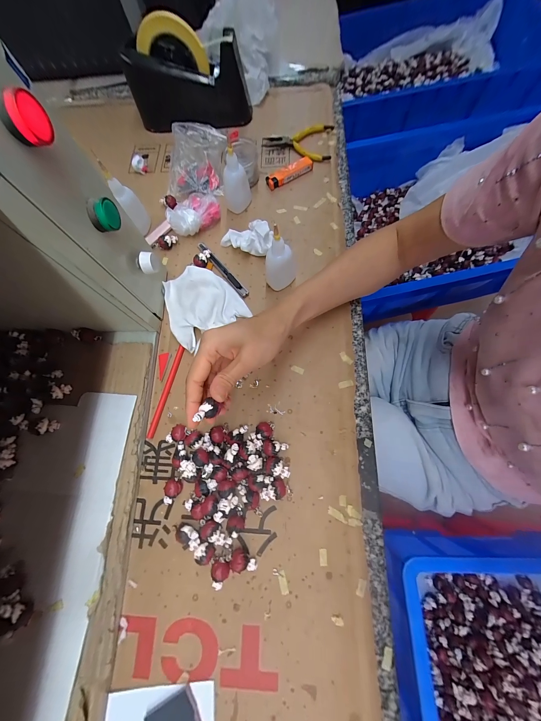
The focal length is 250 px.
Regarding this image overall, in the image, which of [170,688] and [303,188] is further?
[303,188]

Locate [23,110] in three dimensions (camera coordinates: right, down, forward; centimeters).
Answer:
(-16.1, -16.3, 16.3)

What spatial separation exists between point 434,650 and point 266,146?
0.920 metres

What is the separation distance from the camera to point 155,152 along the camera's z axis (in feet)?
1.564

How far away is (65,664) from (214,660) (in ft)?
0.474

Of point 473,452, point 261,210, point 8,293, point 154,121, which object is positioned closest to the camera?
point 8,293

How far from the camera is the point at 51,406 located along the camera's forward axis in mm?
314

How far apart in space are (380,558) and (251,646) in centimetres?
15.9

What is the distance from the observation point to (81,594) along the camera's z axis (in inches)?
10.16

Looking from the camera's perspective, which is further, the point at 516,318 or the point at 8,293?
the point at 8,293

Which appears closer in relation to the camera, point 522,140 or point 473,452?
point 522,140

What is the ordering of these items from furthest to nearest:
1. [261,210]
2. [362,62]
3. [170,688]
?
[362,62], [261,210], [170,688]

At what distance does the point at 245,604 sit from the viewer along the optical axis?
0.865 ft

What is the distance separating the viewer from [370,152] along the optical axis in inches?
23.69

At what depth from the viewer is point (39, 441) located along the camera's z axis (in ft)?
0.992

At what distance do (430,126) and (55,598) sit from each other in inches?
43.20

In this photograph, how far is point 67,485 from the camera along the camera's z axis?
0.291 metres

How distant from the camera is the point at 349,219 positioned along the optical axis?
40.6 centimetres

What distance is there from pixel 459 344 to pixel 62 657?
1.912ft

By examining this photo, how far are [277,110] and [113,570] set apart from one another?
838mm

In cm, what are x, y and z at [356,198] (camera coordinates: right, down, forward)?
(23.7, -44.9, 69.3)

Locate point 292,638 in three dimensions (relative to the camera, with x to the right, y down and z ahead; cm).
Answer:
(2.3, 28.2, 25.5)

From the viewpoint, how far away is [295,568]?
0.270 metres
